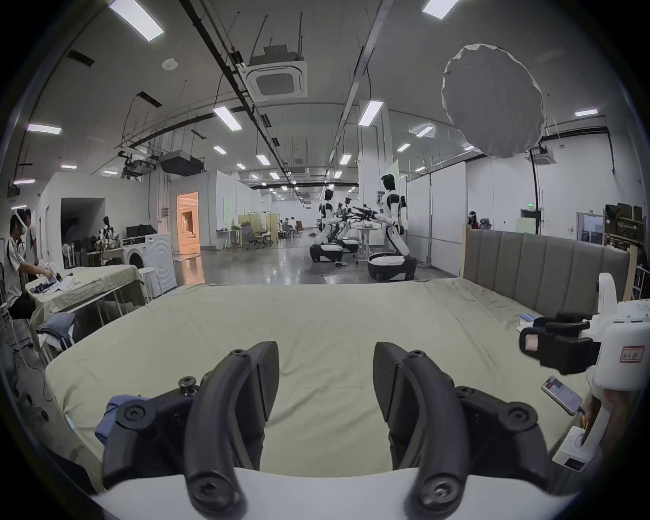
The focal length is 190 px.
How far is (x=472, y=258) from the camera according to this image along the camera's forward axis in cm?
102.9

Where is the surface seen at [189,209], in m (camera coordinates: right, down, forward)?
(-5.454, -2.091, 6.300)

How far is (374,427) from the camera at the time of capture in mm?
259

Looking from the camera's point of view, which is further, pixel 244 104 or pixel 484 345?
pixel 244 104

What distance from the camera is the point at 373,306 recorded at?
2.654 ft

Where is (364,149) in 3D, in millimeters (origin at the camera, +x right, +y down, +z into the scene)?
(1334, -3758, 5709)

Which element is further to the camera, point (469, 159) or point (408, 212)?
point (469, 159)

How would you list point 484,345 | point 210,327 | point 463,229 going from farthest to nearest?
point 463,229
point 210,327
point 484,345

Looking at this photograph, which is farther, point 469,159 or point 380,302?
point 469,159

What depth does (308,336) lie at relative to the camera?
1.933 ft

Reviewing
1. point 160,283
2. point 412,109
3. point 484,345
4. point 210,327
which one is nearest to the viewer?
point 484,345

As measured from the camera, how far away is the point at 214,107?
267.5 centimetres

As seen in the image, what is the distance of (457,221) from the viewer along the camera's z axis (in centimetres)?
246.6

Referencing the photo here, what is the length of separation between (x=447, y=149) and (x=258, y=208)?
9.148 meters

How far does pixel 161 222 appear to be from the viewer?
216.71 inches

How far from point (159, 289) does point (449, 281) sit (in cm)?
312.7

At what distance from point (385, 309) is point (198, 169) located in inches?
313.43

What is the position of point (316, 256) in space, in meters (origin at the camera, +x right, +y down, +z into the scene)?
(-0.189, -0.098, 4.086)

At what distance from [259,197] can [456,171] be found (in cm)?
734.5

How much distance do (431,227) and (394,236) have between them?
1.156 m

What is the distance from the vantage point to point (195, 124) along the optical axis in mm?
5109

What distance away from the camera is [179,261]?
4807 millimetres

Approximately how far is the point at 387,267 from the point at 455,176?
5.929 feet
